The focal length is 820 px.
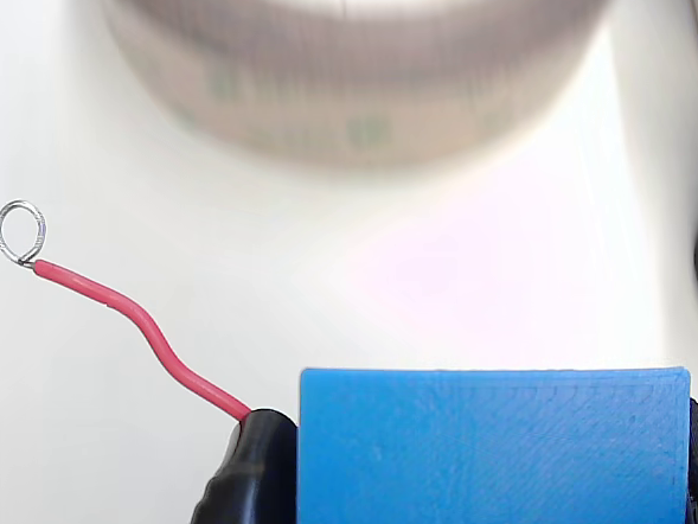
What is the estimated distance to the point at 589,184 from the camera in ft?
0.904

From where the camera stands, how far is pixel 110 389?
9.59 inches

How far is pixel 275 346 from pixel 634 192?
13.7 centimetres

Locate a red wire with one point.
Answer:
[145, 328]

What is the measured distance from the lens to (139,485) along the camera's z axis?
9.29 inches

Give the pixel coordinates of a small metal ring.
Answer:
(19, 232)

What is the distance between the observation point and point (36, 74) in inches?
10.72

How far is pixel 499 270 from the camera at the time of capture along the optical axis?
0.264 metres

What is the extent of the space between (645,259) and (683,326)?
0.028 meters

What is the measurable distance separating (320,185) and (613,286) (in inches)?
4.10

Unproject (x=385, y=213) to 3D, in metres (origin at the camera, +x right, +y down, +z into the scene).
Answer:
(0.012, -0.016, 0.267)

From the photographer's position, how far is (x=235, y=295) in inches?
10.05

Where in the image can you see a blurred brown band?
[359, 78]

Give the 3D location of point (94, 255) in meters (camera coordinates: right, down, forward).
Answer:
(-0.083, -0.002, 0.256)

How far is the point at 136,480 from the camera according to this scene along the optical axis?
23.6 centimetres

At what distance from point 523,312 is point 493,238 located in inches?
1.04

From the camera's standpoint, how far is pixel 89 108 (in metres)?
0.270
